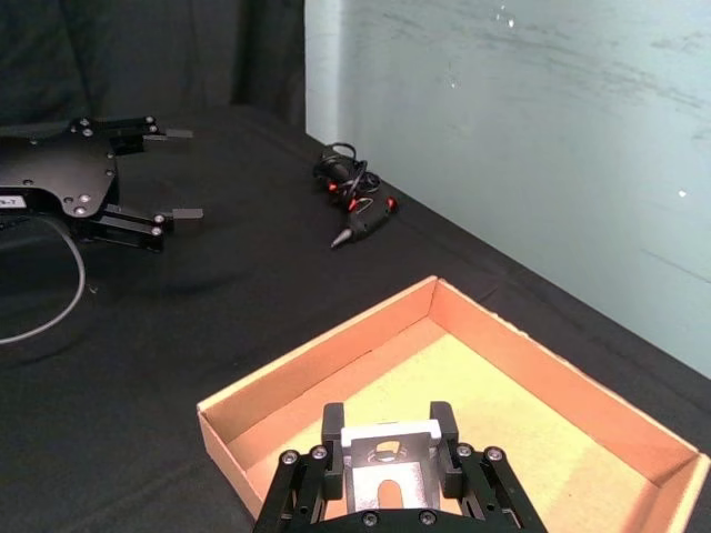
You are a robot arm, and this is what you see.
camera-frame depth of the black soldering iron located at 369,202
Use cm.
46.7

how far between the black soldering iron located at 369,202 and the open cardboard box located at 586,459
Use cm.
30.1

